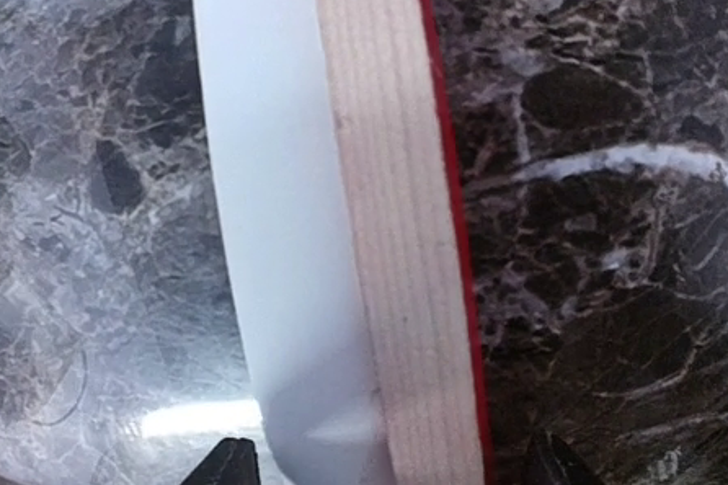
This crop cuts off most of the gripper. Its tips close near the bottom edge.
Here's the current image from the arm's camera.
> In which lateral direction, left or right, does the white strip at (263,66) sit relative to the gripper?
left
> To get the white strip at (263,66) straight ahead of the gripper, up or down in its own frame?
up
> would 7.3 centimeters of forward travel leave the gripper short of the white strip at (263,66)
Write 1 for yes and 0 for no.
0
